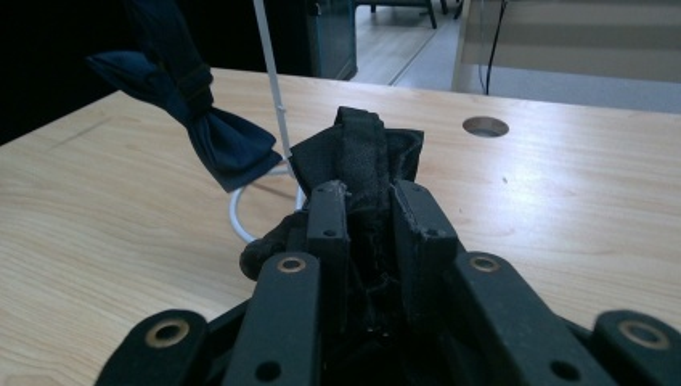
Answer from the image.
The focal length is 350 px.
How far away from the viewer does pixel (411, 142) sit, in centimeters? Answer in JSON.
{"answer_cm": 12.8}
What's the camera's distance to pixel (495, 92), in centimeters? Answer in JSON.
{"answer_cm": 195.7}
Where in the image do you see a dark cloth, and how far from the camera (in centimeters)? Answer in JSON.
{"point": [358, 161], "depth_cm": 11.0}
